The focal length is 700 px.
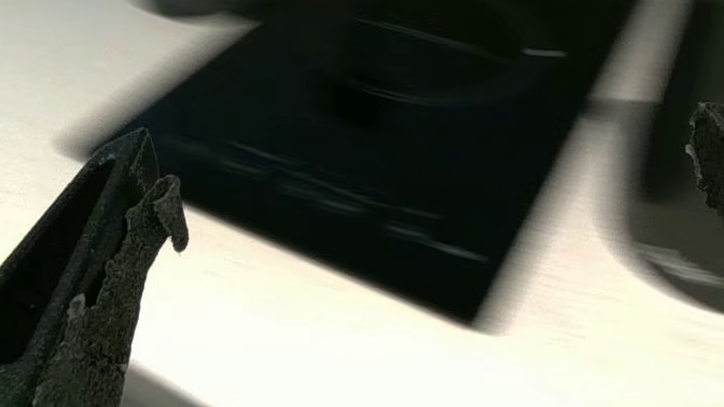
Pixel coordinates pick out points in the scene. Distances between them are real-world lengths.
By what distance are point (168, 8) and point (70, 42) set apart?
0.086 m

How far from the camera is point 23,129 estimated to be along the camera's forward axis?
50.0 centimetres

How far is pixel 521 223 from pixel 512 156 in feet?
0.205

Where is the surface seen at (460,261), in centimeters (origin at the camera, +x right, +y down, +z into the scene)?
(5.6, 3.3, 40.4)

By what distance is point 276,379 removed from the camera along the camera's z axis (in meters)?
0.356

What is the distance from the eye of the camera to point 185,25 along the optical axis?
603 millimetres

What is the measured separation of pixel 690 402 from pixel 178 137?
13.84 inches

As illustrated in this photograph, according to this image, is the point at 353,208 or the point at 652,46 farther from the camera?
the point at 652,46

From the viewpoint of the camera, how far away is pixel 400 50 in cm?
56.7

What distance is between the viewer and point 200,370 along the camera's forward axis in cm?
36.0

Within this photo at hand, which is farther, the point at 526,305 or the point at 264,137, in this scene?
the point at 264,137

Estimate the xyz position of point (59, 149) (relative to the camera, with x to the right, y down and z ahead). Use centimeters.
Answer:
(-20.7, -3.7, 48.3)

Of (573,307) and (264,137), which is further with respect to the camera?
(264,137)

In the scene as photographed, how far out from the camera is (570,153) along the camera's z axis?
475 millimetres

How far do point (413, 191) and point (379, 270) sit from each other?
0.069m

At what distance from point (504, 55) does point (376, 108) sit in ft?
0.420

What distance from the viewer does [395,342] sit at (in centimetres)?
36.9

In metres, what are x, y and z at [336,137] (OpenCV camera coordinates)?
(-0.018, -0.046, 0.485)

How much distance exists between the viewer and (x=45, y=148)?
1.585ft

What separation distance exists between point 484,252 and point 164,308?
182 mm

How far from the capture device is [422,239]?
0.417 metres
